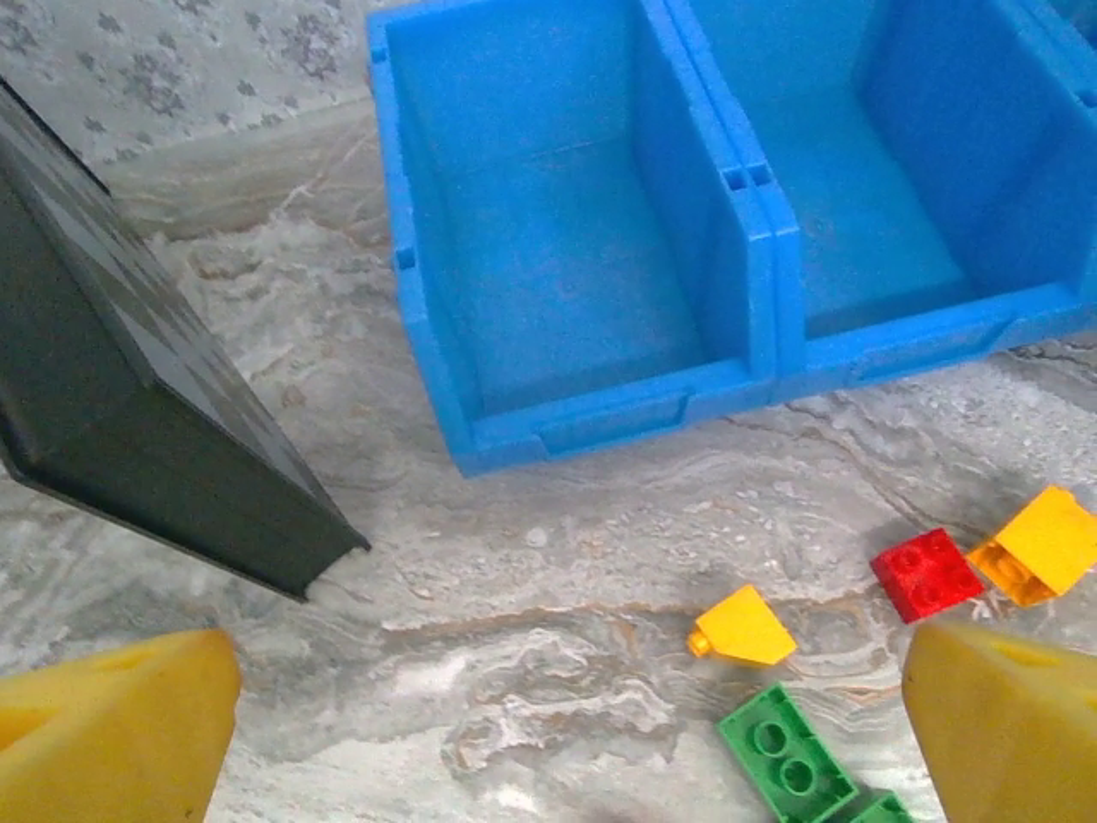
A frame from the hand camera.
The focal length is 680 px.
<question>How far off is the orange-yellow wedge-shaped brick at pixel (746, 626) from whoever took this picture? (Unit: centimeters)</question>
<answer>28.0 cm</answer>
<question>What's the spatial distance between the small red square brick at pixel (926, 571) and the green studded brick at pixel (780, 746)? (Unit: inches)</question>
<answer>3.9 in</answer>
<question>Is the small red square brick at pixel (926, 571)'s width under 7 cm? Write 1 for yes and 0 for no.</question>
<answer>1</answer>
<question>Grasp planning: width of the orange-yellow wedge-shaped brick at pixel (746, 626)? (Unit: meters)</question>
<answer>0.031 m</answer>
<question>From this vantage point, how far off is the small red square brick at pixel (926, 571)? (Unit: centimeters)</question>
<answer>29.4 cm</answer>
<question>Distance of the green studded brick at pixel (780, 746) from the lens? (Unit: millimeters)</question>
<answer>272 mm</answer>
